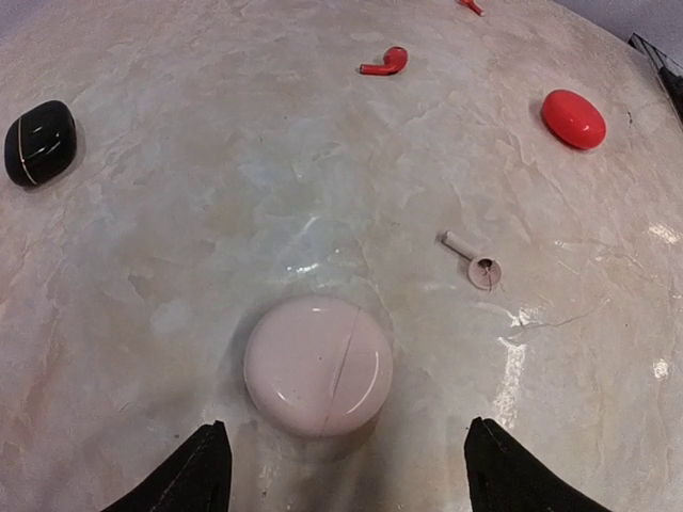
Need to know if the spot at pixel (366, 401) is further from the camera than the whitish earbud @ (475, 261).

No.

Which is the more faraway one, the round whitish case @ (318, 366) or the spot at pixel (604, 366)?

I think the spot at pixel (604, 366).

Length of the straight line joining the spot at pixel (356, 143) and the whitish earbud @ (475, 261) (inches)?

That's roughly 3.3 inches.

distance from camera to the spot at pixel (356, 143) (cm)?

18.7 centimeters from the camera.

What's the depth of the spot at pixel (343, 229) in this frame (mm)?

The camera is 162 millimeters from the spot at pixel (343, 229).

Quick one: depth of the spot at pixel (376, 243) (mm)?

The camera is 161 millimeters from the spot at pixel (376, 243).

